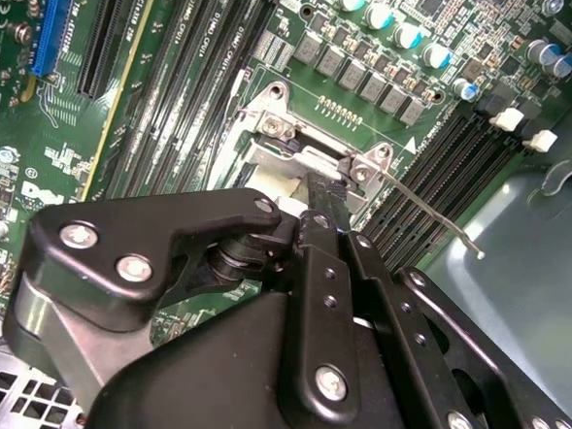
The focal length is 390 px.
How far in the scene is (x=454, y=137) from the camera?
0.566 feet

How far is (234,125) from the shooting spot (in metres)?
0.169

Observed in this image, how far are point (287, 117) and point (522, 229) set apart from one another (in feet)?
0.392

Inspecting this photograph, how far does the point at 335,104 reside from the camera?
165mm

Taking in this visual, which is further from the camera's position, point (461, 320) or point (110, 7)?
point (110, 7)

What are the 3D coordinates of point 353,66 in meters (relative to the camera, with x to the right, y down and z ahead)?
(0.027, -0.058, 0.151)

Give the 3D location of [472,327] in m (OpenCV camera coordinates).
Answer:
(0.053, 0.032, 0.107)

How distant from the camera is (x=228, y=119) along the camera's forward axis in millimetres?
167

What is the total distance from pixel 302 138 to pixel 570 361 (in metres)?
0.132

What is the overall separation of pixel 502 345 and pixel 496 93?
0.104 metres

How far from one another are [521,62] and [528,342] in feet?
0.376

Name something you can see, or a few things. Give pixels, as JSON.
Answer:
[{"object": "thin wire locking lever", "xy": [438, 216]}]

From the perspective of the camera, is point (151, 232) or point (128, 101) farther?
point (128, 101)

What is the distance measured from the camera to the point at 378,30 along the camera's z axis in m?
0.151

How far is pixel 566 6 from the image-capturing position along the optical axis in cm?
14.8

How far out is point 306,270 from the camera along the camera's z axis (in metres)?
0.091

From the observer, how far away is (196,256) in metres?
0.098

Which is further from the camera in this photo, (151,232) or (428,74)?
(428,74)
